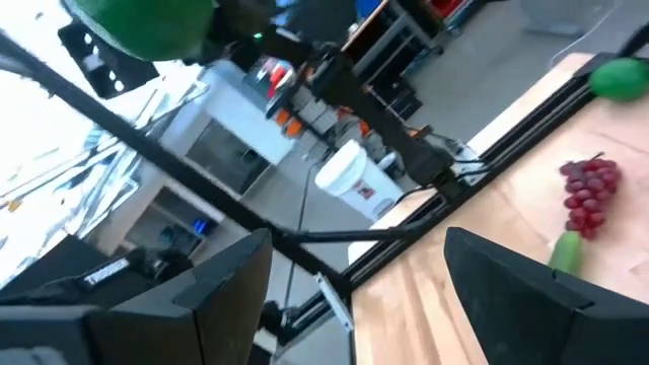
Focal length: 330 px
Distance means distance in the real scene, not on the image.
the point at 610,208 / the point at 323,215 distance: 322.5 centimeters
viewer distance to the point at 392,169: 287.7 centimeters
foreground pick, the point at 377,193 vs the point at 302,258: the point at 302,258
the point at 610,208 camera range: 45.7 centimeters
estimated depth of the point at 323,215: 363.9 centimeters
farther of the point at 590,158 and the point at 445,222: the point at 445,222
point-to-point distance the point at 445,222–the point at 590,158: 28.3 centimeters
